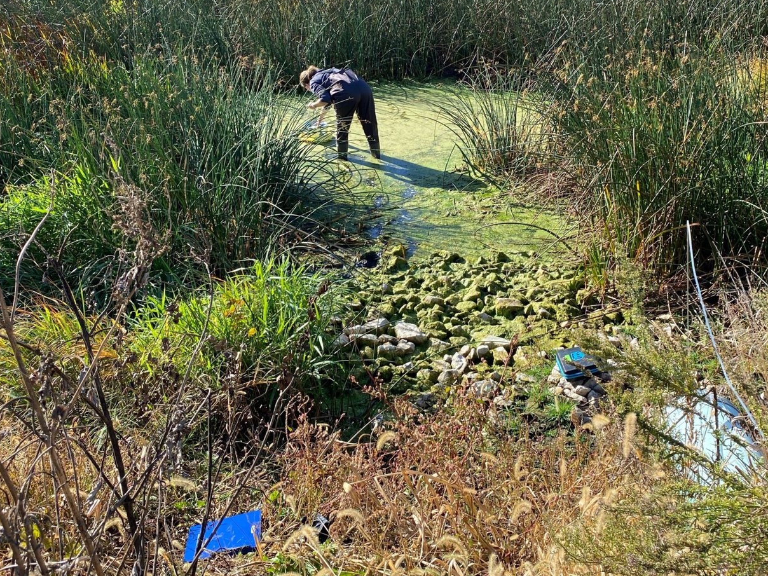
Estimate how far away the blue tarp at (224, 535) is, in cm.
203.9
